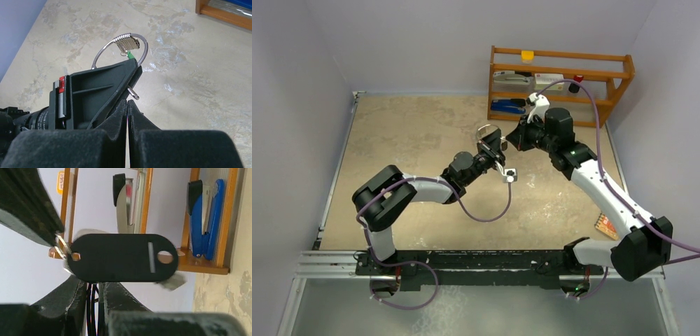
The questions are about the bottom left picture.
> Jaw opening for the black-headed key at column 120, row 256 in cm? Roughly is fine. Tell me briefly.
Measured across, the black-headed key at column 120, row 256 comes to 2 centimeters.
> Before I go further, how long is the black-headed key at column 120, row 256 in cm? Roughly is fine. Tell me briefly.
End to end, the black-headed key at column 120, row 256 spans about 5 centimeters.
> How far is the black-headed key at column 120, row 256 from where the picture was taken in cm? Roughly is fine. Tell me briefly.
The black-headed key at column 120, row 256 sits 9 centimeters from the camera.
